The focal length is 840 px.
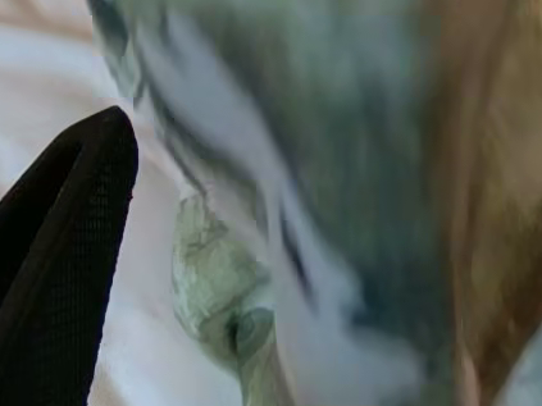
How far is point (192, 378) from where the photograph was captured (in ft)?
1.062

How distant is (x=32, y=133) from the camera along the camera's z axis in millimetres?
364

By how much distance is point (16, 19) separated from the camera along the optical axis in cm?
39.5

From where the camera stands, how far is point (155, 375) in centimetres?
32.3
